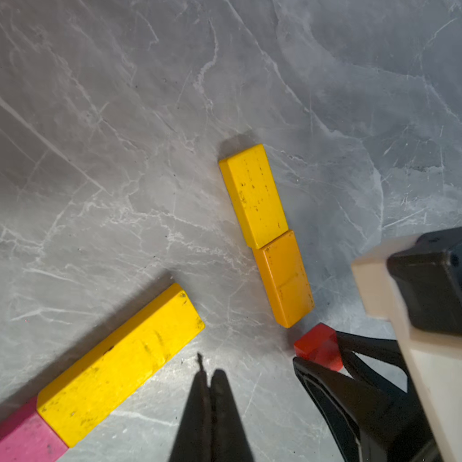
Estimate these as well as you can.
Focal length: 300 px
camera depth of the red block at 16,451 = 14.8 cm
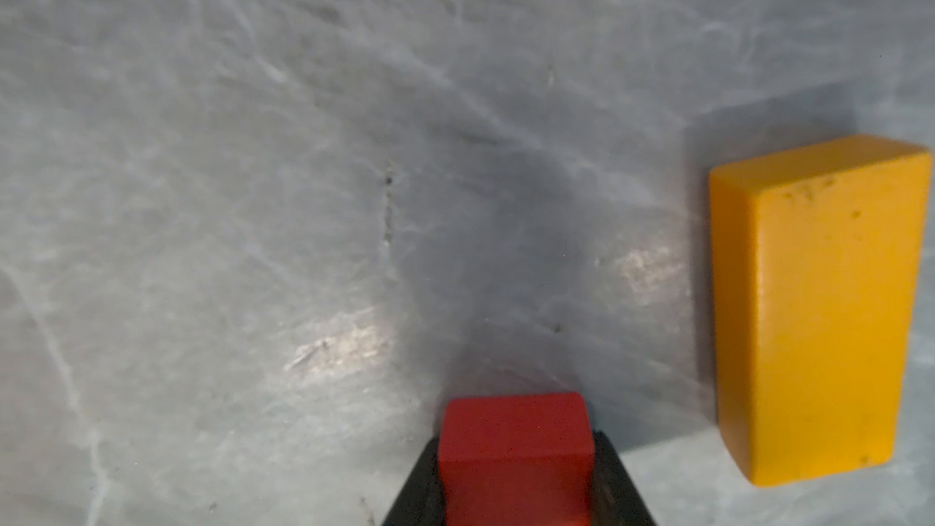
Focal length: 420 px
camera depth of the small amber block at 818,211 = 6.6 cm
